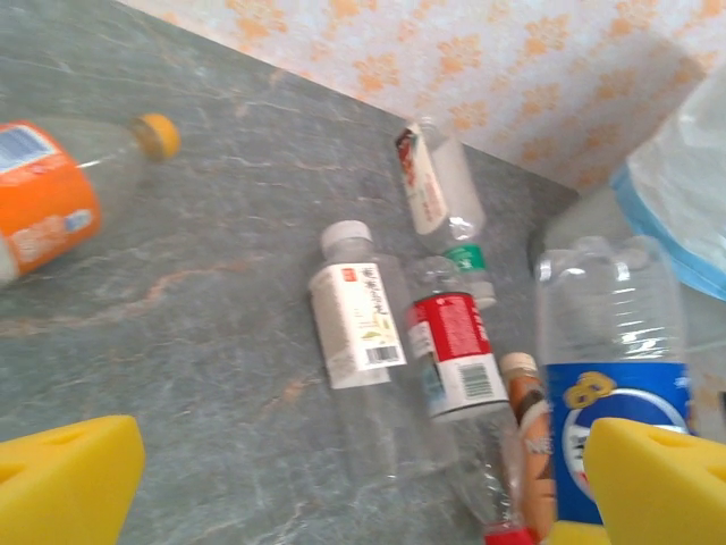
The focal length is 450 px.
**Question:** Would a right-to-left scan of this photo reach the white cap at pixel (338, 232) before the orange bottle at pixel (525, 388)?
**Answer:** No

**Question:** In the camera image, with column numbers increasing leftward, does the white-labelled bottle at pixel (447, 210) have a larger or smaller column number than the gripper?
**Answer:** Smaller

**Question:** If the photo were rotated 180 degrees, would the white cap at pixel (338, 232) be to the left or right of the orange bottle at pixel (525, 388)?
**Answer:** Right

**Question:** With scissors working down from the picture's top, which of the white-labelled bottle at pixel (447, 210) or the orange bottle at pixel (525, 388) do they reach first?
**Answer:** The white-labelled bottle

